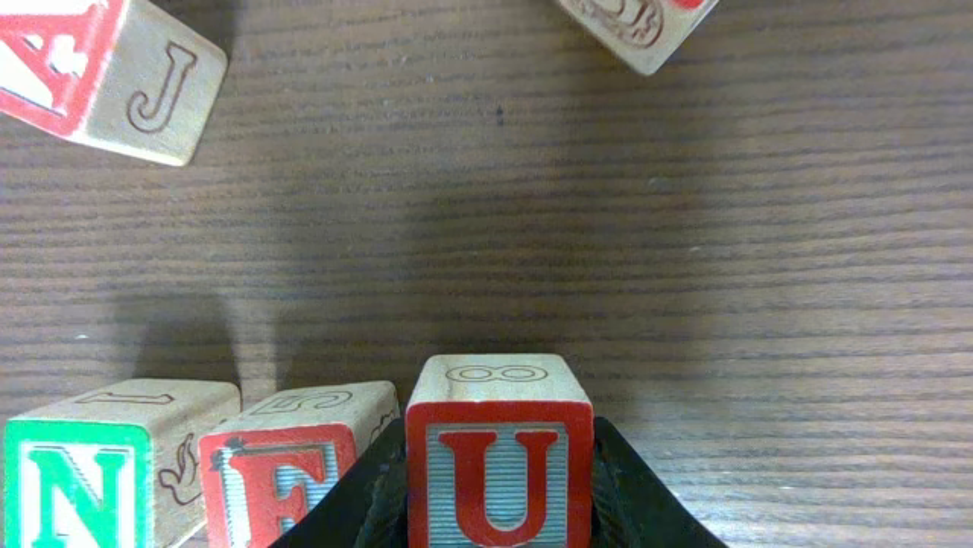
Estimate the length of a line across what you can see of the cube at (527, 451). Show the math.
Real size ≈ 2.9 cm
Endpoints: (408, 451), (592, 451)
Size in pixels = 592 − 408 = 184 px
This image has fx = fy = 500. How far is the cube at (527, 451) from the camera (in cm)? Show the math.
Distance = focal length × real size ÷ size in pixels = 500 × 2.9 ÷ 184 = 7.9 cm
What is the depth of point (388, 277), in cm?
11.6
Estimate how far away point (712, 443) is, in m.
0.113
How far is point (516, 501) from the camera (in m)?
0.079
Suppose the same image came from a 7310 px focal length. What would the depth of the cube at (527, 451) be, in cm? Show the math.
Distance = focal length × real size ÷ size in pixels = 7310 × 2.9 ÷ 184 = 115.2 cm
